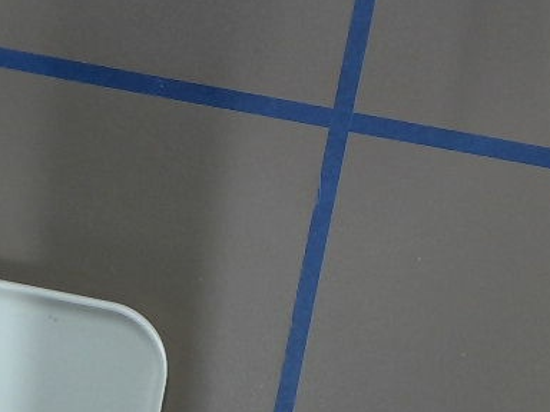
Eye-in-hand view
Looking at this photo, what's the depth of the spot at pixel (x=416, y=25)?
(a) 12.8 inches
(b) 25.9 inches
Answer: a
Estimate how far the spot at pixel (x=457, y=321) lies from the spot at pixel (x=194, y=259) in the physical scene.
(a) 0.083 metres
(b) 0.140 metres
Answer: b
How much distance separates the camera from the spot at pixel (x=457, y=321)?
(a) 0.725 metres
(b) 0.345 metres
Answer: b
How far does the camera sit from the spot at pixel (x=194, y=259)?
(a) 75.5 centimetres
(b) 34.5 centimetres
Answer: b
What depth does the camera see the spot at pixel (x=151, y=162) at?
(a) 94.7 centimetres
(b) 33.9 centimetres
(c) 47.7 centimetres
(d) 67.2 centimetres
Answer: b
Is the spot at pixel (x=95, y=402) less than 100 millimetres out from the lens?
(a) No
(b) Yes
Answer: a
